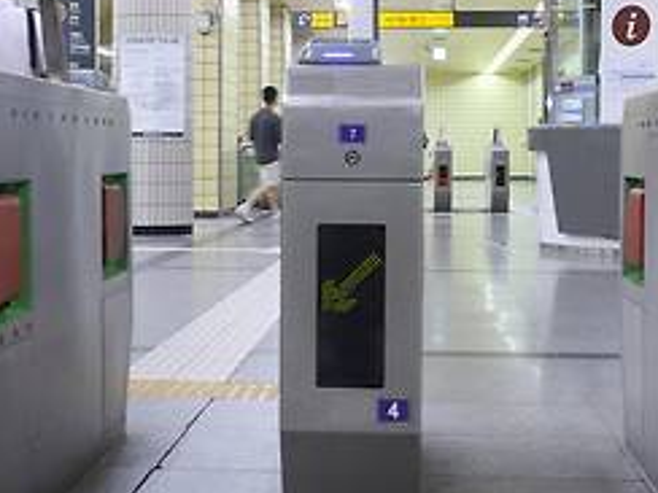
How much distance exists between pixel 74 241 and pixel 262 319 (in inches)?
140

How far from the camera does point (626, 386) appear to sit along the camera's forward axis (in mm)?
4318

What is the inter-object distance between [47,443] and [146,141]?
10404 millimetres

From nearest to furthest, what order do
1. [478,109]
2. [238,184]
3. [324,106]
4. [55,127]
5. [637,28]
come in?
[324,106]
[55,127]
[637,28]
[238,184]
[478,109]

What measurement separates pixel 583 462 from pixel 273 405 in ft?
3.72

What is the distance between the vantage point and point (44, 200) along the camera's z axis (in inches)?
133

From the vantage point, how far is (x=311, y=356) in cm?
289

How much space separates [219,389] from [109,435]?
102cm

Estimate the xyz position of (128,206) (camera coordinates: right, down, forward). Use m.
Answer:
(-0.63, -0.12, 4.41)

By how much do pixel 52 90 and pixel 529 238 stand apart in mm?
11138

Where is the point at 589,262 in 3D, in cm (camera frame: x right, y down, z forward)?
(196, 11, 1116)

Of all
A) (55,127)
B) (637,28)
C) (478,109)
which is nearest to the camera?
(55,127)

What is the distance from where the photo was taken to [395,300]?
9.43 feet

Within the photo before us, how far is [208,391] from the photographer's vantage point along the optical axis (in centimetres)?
503

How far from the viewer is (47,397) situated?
3.40 m

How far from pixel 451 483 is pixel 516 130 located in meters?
43.5

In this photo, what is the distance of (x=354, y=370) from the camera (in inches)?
114

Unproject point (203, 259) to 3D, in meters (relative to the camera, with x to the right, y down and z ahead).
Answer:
(-0.96, 0.10, 10.92)

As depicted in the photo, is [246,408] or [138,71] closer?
[246,408]

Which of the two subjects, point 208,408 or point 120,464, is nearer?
point 120,464

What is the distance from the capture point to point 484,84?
4656 cm

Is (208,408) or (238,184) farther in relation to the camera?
(238,184)

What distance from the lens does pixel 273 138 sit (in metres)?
15.7
